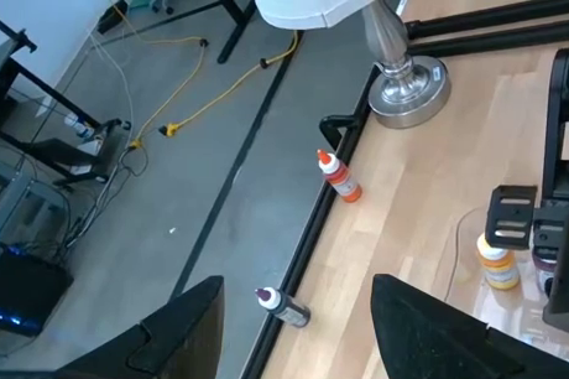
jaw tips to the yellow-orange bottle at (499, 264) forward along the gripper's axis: 28.5 centimeters
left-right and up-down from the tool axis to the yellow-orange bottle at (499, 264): Right by 24.1 centimeters / down by 12.5 centimeters
